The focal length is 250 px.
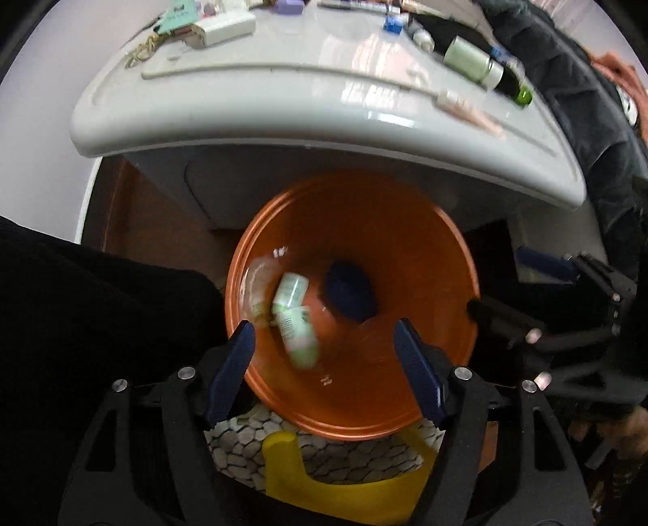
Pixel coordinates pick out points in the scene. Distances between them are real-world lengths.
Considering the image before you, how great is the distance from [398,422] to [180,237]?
1.622ft

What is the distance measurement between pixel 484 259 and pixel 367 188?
1.414ft

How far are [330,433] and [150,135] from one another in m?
0.259

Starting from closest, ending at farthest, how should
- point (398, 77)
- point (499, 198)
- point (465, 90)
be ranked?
point (398, 77), point (465, 90), point (499, 198)

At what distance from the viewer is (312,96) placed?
0.461 ft

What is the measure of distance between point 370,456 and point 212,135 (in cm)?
58.3

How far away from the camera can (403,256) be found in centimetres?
31.4

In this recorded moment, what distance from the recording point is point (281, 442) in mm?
365

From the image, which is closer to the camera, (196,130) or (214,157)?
(196,130)

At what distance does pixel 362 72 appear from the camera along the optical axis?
15.9 cm

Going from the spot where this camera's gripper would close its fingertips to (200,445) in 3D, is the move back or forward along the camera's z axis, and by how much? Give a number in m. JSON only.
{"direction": "back", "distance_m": 0.086}

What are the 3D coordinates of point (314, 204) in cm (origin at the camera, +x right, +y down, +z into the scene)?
(-1.2, -6.0, 24.4)

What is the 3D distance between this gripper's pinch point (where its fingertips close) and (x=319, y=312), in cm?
28.7

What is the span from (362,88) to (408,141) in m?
0.057

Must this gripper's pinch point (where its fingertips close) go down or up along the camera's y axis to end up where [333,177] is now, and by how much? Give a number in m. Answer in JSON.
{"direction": "up", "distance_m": 0.113}

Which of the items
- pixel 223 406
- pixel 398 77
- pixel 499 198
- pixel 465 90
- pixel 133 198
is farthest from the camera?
pixel 133 198

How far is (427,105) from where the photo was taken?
16.1 centimetres

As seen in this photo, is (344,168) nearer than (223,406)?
No

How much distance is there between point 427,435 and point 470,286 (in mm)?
412

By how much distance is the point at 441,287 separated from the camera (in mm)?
260

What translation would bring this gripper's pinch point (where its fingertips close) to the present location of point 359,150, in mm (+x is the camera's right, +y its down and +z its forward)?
(22, -110, 21)

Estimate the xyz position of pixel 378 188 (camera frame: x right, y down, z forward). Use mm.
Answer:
(51, -74, 231)

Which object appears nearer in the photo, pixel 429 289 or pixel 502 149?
pixel 502 149

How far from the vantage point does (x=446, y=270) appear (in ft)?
0.816

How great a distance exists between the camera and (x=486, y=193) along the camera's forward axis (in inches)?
10.39

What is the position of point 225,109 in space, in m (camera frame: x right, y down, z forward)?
(-0.063, -0.097, 0.126)

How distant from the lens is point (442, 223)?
0.747ft
